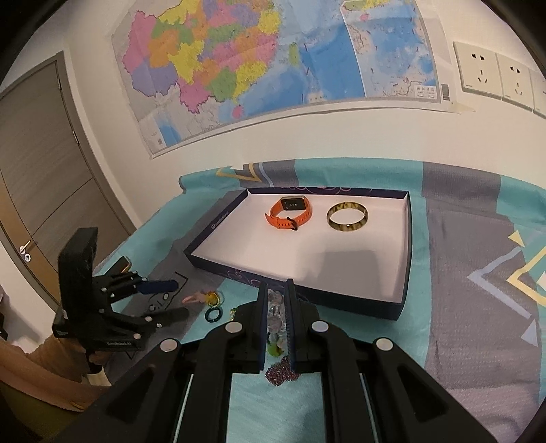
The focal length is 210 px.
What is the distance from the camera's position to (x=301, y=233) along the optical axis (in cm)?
29.9

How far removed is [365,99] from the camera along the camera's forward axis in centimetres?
27.3

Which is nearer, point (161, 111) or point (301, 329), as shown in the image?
point (301, 329)

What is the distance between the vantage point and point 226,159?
20.56 inches

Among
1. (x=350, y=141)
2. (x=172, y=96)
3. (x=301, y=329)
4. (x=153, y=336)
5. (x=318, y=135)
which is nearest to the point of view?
(x=301, y=329)

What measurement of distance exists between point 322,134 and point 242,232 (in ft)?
0.782

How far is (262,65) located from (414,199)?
367 millimetres

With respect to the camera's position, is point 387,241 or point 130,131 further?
point 130,131

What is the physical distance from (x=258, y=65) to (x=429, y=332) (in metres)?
0.486

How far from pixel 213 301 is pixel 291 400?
0.152 metres

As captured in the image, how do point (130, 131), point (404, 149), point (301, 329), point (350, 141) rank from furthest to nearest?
point (130, 131) → point (350, 141) → point (404, 149) → point (301, 329)

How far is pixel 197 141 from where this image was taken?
1.734ft

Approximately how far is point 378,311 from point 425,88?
13.25 inches

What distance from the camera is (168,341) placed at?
6.5 cm

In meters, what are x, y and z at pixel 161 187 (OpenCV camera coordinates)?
(-0.505, -0.213, 0.817)

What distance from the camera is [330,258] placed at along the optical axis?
248mm

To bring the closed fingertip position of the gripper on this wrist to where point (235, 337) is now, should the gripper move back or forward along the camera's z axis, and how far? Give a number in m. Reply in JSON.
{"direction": "back", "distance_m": 0.058}

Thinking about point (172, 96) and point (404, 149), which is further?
point (172, 96)

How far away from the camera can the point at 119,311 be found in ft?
0.904

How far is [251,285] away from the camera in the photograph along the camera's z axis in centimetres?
25.1

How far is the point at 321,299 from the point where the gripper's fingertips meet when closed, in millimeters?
82

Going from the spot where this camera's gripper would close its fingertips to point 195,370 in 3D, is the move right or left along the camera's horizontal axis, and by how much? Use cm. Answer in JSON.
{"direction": "left", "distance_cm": 2.6}

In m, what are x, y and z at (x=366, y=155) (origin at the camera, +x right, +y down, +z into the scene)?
(0.170, -0.148, 0.340)

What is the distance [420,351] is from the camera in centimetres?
12.9

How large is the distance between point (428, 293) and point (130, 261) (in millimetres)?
534

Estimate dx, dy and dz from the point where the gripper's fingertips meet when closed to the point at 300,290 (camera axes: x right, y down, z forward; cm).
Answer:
(2.4, 1.7, 7.1)

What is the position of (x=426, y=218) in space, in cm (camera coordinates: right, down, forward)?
(21.5, -2.4, 23.9)
